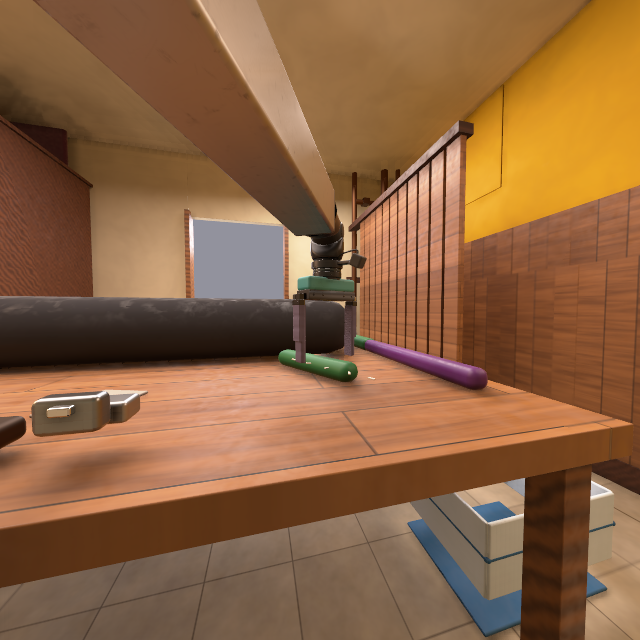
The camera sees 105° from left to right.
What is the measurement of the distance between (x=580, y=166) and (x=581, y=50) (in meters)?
0.679

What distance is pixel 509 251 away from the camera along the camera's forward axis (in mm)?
1849

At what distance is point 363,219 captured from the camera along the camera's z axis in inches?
102.14

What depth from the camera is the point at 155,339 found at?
75.2 cm

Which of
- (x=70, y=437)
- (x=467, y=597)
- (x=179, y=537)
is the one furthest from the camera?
(x=467, y=597)

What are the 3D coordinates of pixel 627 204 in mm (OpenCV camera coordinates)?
(1586, -596, 1253)

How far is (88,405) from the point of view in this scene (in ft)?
0.825

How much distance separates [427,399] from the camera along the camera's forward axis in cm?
47.6

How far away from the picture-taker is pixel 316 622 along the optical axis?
0.721 m

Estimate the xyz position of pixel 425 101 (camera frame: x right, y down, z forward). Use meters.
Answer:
(0.895, -1.855, 2.062)

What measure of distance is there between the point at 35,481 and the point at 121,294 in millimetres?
3067

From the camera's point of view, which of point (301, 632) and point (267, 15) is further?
point (267, 15)

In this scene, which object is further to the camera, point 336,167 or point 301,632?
point 336,167

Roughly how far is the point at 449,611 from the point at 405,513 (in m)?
0.362

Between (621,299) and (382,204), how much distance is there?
1.684m

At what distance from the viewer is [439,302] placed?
1.518 m

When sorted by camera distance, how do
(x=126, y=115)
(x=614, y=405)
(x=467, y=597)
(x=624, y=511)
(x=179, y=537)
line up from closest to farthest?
(x=179, y=537) → (x=467, y=597) → (x=624, y=511) → (x=614, y=405) → (x=126, y=115)

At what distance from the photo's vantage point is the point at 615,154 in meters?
1.302

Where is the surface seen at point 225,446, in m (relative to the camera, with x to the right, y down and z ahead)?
(-0.121, 0.162, 0.311)

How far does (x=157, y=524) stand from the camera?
221mm

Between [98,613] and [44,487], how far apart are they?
97.7cm

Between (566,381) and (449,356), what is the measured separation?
2.578 feet

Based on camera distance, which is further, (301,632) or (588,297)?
(588,297)
